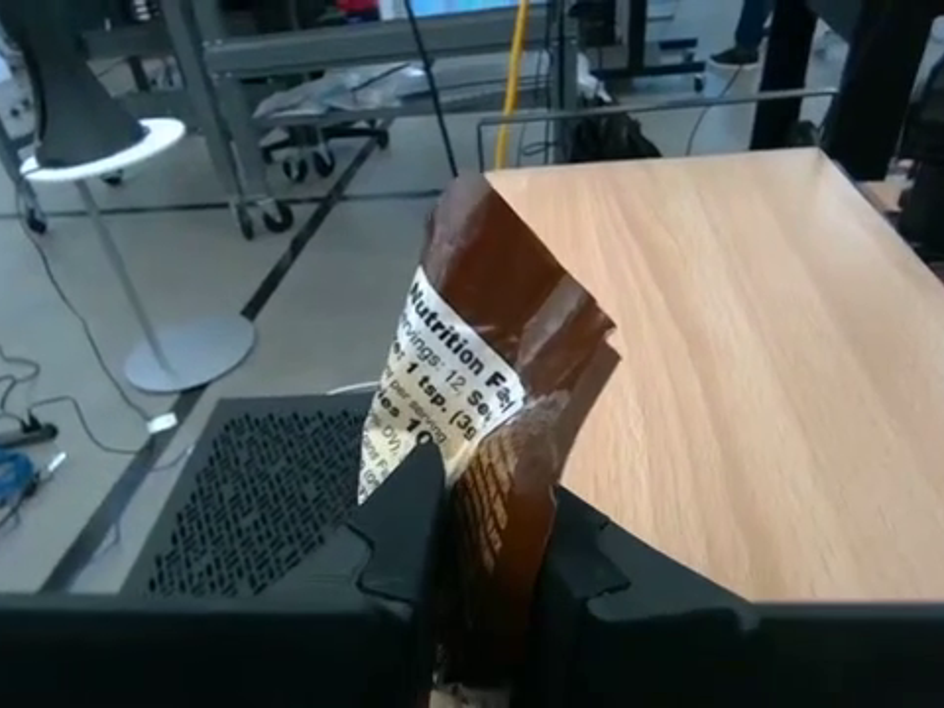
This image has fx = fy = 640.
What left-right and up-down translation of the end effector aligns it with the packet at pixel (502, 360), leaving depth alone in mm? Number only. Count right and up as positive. [+4, +23]
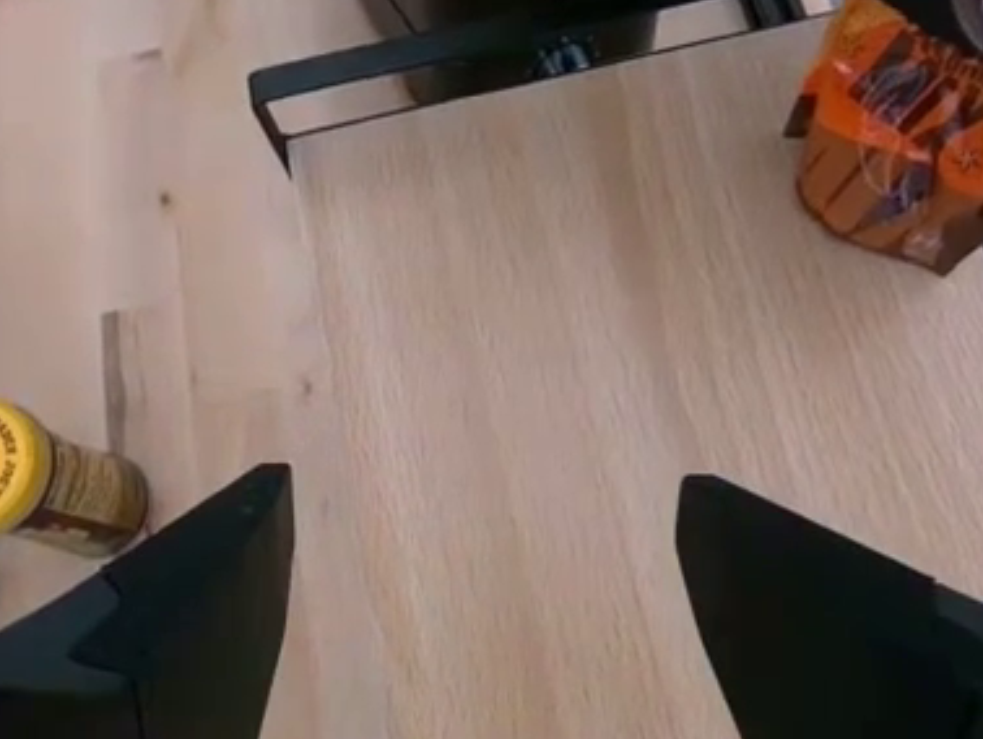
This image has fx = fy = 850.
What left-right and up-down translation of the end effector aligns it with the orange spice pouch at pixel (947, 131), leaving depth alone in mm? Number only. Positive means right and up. [+114, +38]
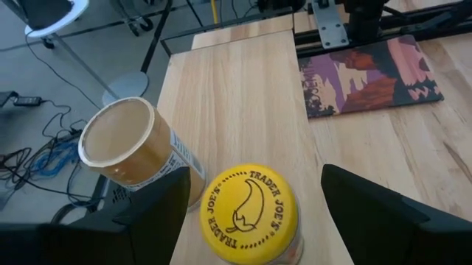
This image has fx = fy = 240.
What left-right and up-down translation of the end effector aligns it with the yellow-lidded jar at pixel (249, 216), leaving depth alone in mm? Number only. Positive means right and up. [-5, -17]
